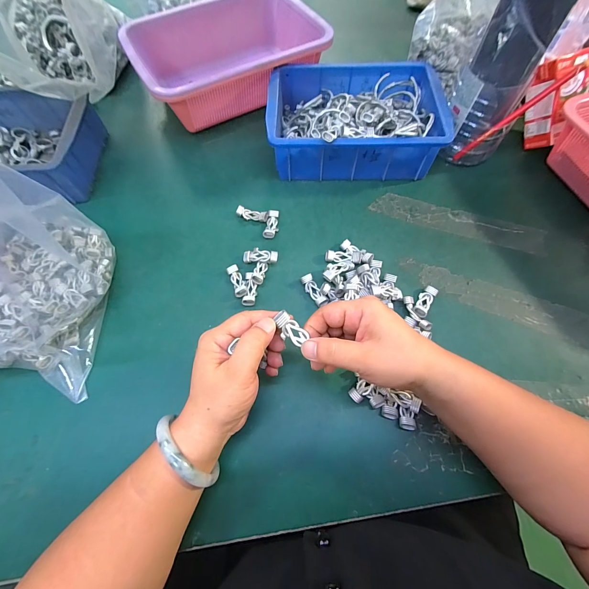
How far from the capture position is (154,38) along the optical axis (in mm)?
485

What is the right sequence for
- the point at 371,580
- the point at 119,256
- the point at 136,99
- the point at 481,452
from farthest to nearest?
the point at 136,99
the point at 119,256
the point at 481,452
the point at 371,580

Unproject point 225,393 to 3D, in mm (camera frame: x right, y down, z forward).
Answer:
(-52, 75, 212)

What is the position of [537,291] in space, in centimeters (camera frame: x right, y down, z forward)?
(29.5, -0.3, 34.2)

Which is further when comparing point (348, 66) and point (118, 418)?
point (348, 66)

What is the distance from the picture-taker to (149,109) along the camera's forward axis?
0.505m

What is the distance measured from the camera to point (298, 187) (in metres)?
0.423

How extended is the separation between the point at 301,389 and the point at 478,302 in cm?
23.7

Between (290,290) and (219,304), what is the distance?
0.293 ft

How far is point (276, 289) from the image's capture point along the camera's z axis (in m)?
0.352

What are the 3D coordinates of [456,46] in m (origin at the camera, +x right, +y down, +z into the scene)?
(0.238, -0.365, 0.413)

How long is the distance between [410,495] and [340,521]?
0.230 ft

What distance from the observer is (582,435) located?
21.1 cm

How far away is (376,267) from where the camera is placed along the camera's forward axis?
0.355 meters

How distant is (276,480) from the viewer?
0.269m

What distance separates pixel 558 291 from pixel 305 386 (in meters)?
0.326

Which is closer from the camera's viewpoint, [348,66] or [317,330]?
[317,330]

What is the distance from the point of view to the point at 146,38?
478 millimetres

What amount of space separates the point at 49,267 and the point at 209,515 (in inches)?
12.82

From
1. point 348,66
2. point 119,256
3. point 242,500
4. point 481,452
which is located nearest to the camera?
point 481,452

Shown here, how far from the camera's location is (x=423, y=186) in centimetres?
42.0

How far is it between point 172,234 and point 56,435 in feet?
0.855

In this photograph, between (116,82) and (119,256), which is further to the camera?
(116,82)
